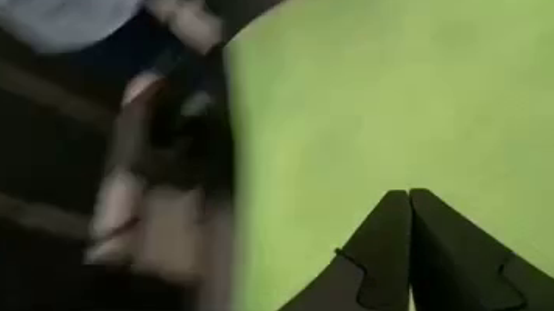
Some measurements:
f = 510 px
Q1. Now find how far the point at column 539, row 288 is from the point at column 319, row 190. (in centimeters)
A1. 14.8 cm

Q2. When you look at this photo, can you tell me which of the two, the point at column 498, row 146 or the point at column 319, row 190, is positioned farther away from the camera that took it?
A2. the point at column 319, row 190

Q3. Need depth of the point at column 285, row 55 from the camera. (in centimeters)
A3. 25.4 cm

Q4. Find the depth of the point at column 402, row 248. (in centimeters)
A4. 7.4 cm

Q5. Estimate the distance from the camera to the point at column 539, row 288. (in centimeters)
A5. 6.0 cm

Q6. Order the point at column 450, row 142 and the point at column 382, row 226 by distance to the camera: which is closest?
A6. the point at column 382, row 226

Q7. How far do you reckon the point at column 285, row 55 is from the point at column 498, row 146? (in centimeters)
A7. 12.6 cm

